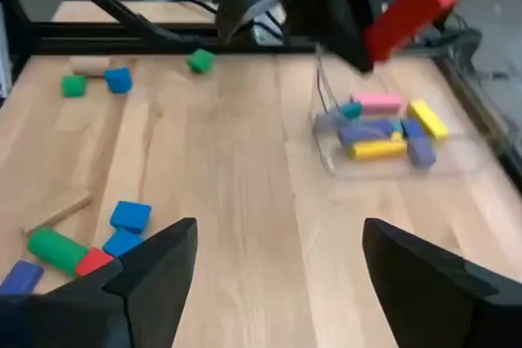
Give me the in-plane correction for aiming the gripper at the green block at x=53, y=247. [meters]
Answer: left by 0.211 meters, down by 0.127 meters
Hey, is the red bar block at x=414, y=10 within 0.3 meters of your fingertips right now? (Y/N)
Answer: Y
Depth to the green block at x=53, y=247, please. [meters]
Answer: 0.323 meters
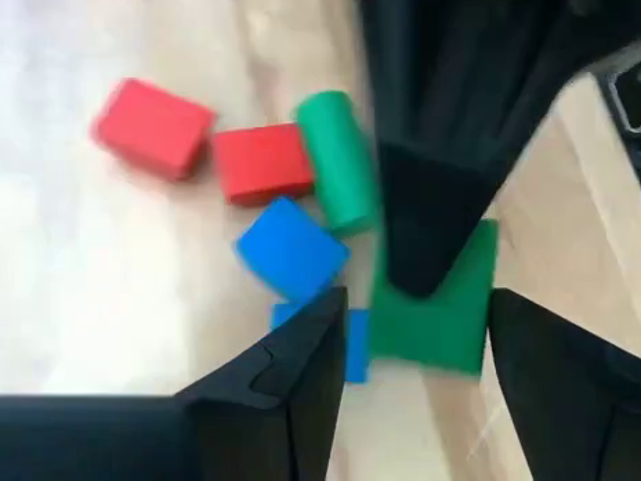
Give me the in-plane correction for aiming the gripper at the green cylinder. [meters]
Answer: left by 0.029 meters, up by 0.026 meters
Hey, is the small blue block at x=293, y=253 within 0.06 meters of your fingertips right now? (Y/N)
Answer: N
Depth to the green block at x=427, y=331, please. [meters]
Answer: 0.111 meters
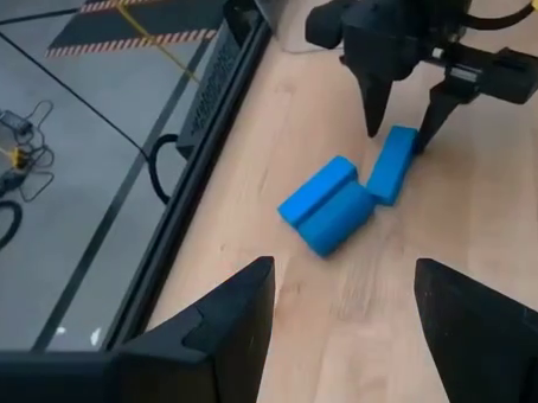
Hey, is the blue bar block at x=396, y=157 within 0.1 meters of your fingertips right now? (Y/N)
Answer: N
